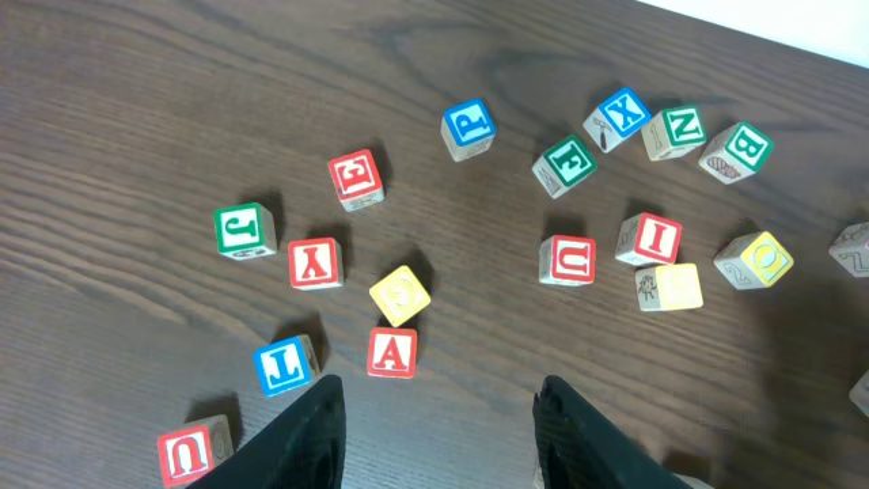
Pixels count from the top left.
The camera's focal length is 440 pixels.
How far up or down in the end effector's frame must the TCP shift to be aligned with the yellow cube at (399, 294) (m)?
The TCP, moving up or down in gripper coordinates to center on the yellow cube at (399, 294), needs to go 0.083 m down.
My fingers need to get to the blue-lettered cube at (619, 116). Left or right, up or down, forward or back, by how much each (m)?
0.131 m to the right, 0.016 m up and 0.255 m forward to reach the blue-lettered cube at (619, 116).
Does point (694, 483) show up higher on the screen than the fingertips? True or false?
False.
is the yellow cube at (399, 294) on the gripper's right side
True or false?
false
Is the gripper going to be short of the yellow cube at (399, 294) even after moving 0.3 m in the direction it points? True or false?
false
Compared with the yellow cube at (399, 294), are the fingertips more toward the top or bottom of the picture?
The fingertips are closer to the bottom edge than the yellow cube at (399, 294).
